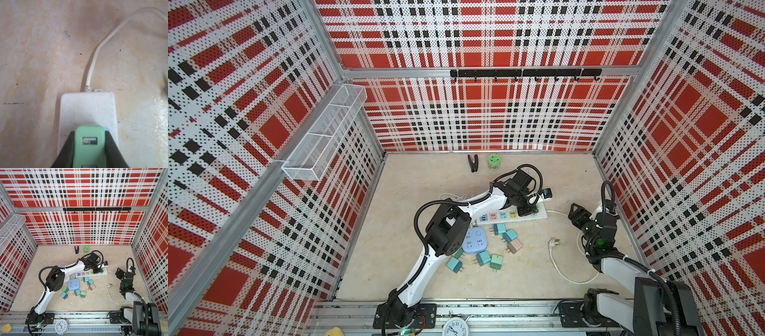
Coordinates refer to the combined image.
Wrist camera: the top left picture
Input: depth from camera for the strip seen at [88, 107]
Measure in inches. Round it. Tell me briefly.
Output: Looking through the camera, the strip seen at [88, 107] is about 5 in away.
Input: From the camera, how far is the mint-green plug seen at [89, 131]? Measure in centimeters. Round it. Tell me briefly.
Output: The distance between the lens and the mint-green plug seen at [89, 131] is 8 cm.
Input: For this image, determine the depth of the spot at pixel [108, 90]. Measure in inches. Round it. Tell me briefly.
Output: The spot at pixel [108, 90] appears at a camera distance of 6 in.
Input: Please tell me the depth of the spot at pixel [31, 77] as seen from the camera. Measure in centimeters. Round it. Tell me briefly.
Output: The spot at pixel [31, 77] has a depth from the camera of 19 cm.
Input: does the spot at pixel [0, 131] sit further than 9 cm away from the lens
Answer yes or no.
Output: Yes.
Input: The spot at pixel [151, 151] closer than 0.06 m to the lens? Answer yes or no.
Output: No.
